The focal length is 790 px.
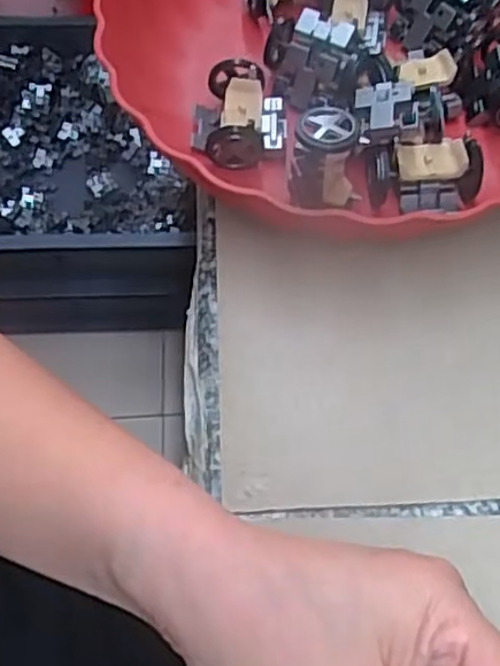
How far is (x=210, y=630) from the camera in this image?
0.237 metres

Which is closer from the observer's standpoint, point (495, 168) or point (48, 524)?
point (48, 524)

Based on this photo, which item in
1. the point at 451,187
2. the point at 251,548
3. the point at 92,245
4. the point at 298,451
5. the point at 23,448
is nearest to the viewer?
the point at 251,548

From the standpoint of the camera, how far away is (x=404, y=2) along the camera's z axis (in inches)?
16.27

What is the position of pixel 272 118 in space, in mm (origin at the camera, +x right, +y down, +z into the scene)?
(12, -108, 391)

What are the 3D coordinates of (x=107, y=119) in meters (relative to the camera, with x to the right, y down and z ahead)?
(-0.221, -0.332, 1.206)

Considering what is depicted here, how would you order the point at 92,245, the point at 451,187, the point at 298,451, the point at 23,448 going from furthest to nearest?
1. the point at 92,245
2. the point at 451,187
3. the point at 298,451
4. the point at 23,448

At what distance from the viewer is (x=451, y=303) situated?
33.8 cm

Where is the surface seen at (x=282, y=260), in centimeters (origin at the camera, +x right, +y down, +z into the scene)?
(1.4, -3.3, 34.8)

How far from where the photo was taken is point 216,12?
426 mm

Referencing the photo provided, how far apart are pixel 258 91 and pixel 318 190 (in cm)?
6.9

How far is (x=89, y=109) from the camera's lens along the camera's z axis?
1.212m

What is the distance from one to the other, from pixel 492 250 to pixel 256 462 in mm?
142

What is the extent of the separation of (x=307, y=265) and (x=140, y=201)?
2.629ft

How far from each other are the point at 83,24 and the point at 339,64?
37.37 inches

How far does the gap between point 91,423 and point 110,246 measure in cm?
75.2

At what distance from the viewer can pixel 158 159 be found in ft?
3.786

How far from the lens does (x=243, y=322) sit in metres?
0.341

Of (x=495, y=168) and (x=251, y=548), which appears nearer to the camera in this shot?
(x=251, y=548)

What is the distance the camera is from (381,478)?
308 mm

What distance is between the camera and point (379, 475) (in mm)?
309

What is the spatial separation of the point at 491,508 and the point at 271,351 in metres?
0.106

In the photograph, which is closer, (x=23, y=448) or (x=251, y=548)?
(x=251, y=548)
